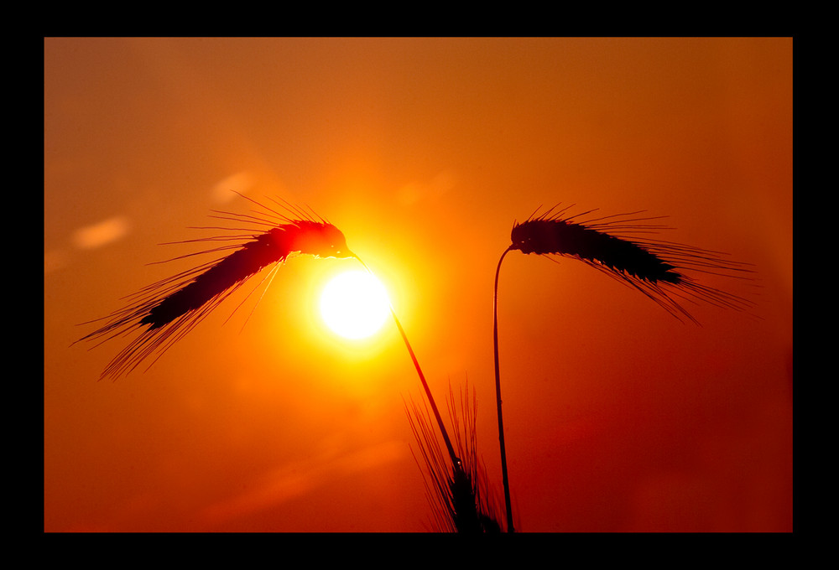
Input: Say the depth of the thin stem at (497, 386).
a. 6.2 centimeters
b. 26.2 centimeters
c. 3.0 centimeters
d. 12.8 centimeters
Output: b.
